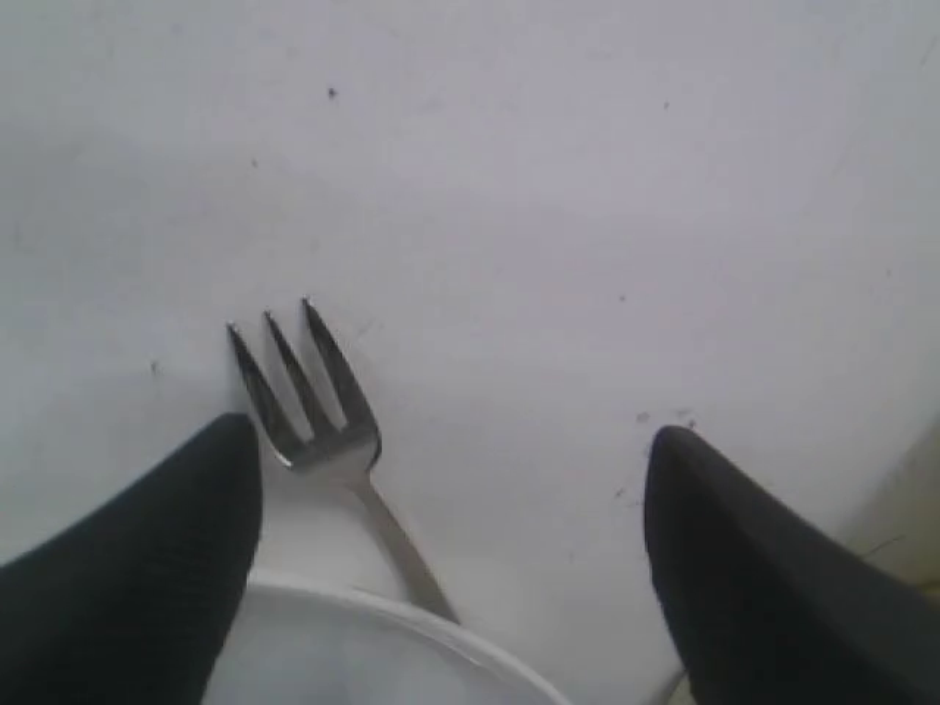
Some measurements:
are your jaws right of the fork near column 344, row 451?
[A] No [B] Yes
[B]
the move from the fork near column 344, row 451 to the white plate near column 317, row 645 in camera left/right, up/down, forward/back?
[A] left 13 mm, up 61 mm and forward 31 mm [B] left 13 mm, down 61 mm and forward 31 mm
[B]
